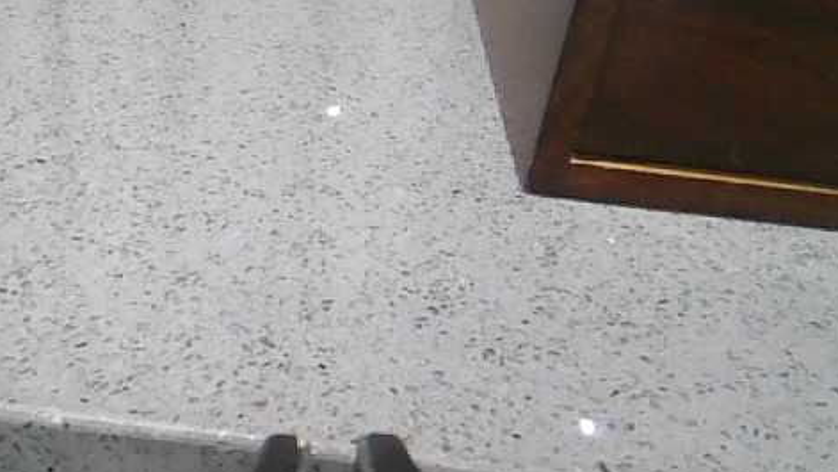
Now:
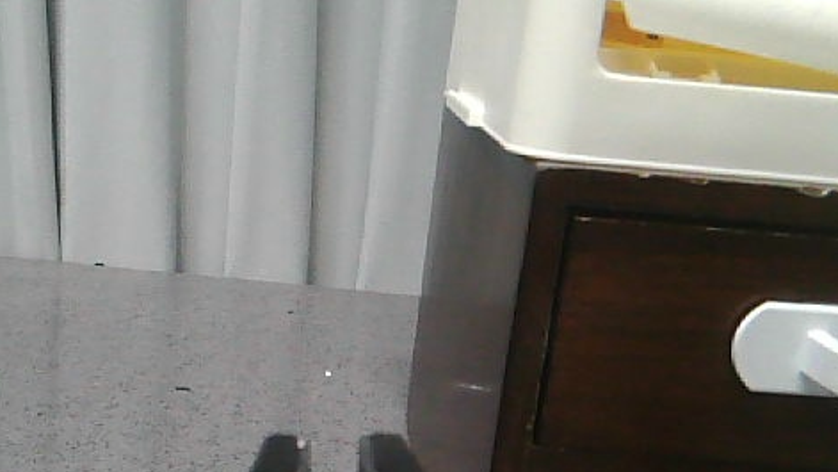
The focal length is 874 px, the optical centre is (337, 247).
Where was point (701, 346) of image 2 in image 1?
out of view
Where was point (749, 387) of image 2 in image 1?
out of view
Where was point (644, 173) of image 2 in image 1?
out of view
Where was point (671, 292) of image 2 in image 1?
out of view
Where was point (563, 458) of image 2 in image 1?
out of view
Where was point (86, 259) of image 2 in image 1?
out of view
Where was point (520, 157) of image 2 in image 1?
out of view
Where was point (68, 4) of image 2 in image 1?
out of view
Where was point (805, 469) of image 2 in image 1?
out of view
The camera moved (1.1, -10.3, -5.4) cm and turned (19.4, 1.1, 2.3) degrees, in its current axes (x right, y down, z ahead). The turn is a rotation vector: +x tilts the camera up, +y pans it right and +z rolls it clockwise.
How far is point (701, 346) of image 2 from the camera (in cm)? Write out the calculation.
Same point in image 1: out of view, so can't triangulate
Depth ≈ 27.8 cm
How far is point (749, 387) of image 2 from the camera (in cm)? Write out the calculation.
Same point in image 1: out of view, so can't triangulate
Depth ≈ 27.8 cm
